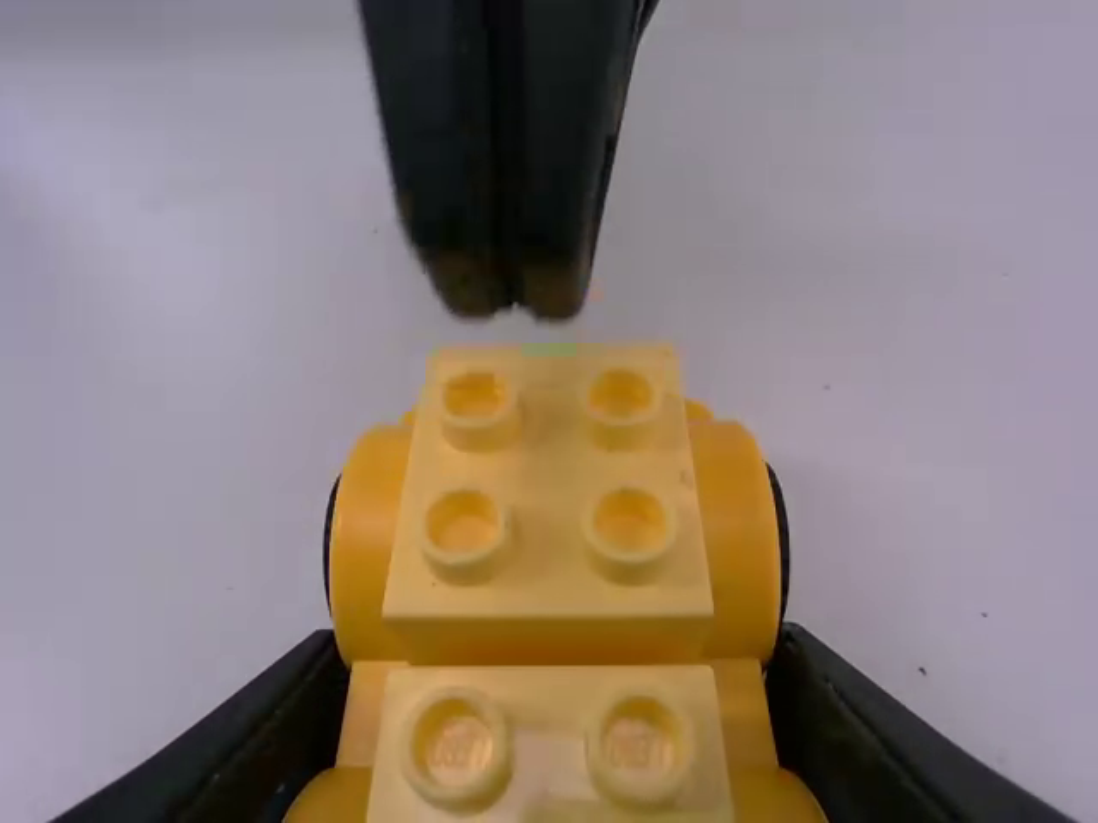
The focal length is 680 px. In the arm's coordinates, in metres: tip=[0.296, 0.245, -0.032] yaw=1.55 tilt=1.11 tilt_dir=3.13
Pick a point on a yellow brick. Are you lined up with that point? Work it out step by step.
Yellow brick: at (532, 744)
Going straight down, the gripper lands at: (555, 666)
Gap right in the picture ~ -0.002 m
Gap up in the picture ~ -0.017 m
Picture right, in the arm's axes = (cos(yaw), sin(yaw)) = (cos(1.55), sin(1.55)) = (0.021, 1.000)
Picture up, in the arm's axes = (-sin(yaw), cos(yaw)) = (-1.000, 0.021)
Move = gap right * picture right + gap up * picture up = -0.002 * (0.021, 1.000) + (-0.017) * (-1.000, 0.021) = (0.017, -0.002) m
Goal = tip + move = (0.296, 0.245) + (0.017, -0.002) = (0.313, 0.243) m
Distance to move = sqrt(0.017**2 + (-0.002)**2) = 0.017 m
Lined up (within 0.02 m)? 0.017 < 0.02, so yes
